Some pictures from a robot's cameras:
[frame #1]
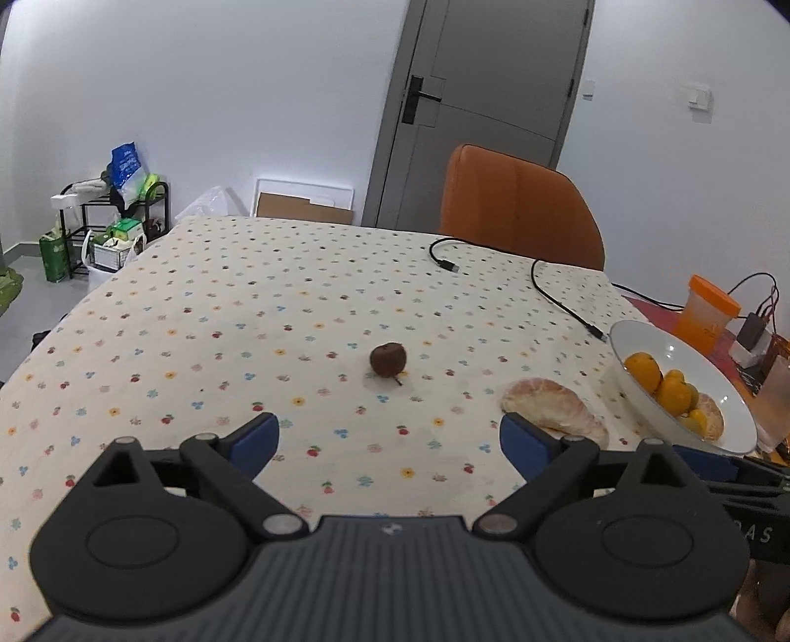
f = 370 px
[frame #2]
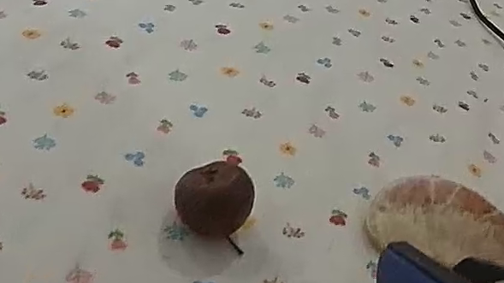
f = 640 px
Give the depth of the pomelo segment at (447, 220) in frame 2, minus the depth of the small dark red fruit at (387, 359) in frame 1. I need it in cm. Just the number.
-3.3
